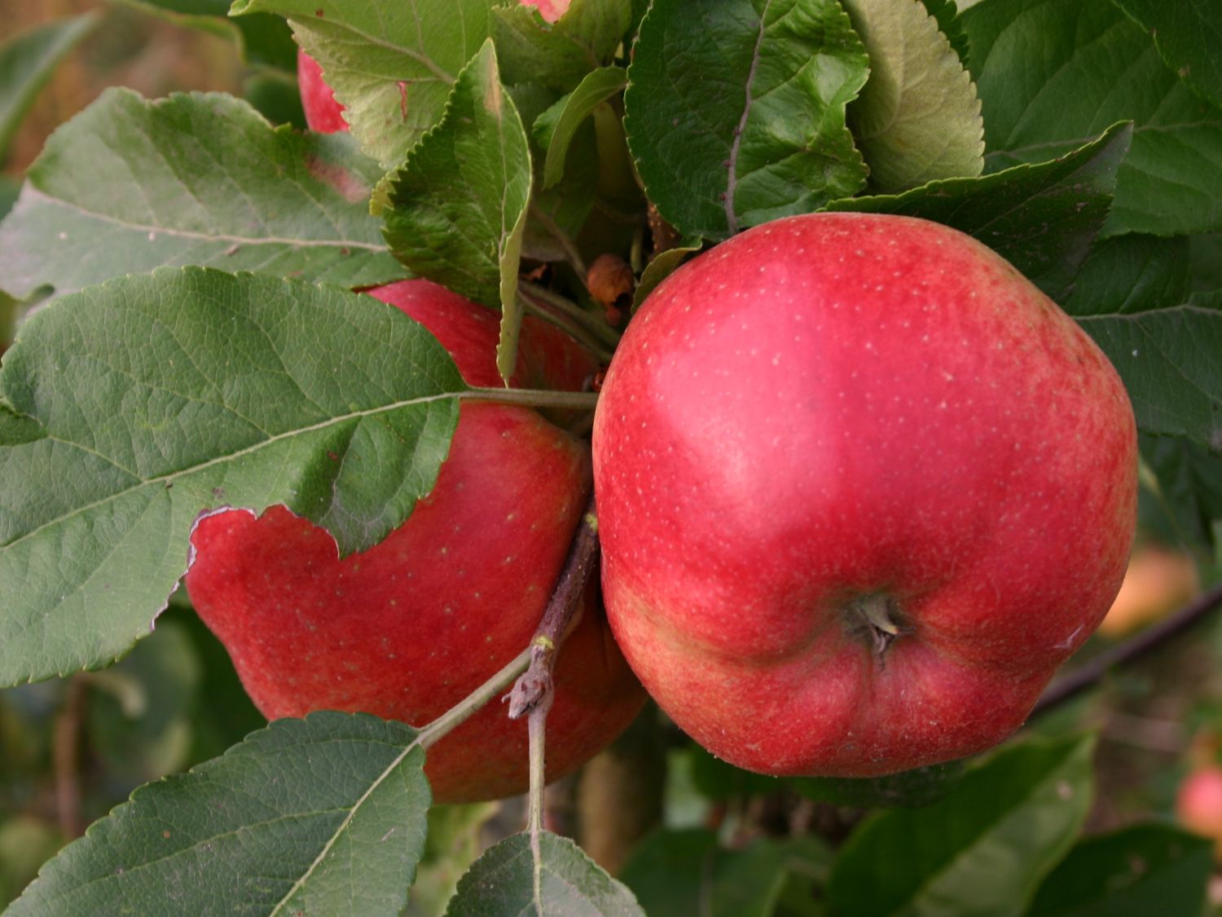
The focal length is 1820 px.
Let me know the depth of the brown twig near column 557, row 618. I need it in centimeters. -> ~26.9 cm
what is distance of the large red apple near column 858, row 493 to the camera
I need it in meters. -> ~0.229 m
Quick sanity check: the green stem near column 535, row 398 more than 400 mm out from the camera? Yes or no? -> no
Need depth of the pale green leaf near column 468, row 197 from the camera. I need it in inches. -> ~10.4 in
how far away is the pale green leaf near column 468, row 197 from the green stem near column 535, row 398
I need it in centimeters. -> ~3.2 cm
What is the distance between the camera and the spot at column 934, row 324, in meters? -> ~0.234 m
